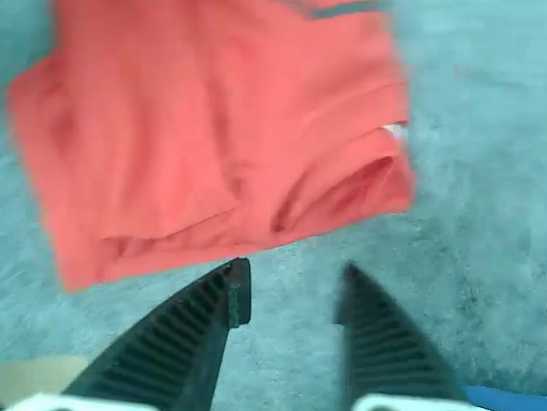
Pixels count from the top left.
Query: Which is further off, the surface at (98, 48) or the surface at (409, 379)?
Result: the surface at (98, 48)
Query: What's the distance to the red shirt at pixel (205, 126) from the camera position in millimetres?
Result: 212 mm
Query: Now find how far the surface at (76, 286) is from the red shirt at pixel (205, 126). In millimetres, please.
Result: 106 mm
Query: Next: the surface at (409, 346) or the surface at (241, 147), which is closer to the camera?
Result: the surface at (409, 346)
